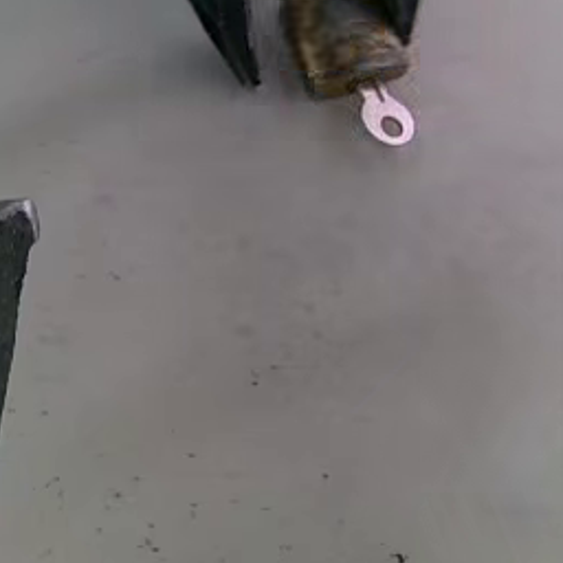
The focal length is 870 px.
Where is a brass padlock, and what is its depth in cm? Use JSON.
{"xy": [350, 53], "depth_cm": 19.8}
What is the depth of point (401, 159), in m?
0.200
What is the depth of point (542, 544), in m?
0.153
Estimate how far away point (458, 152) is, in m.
0.202
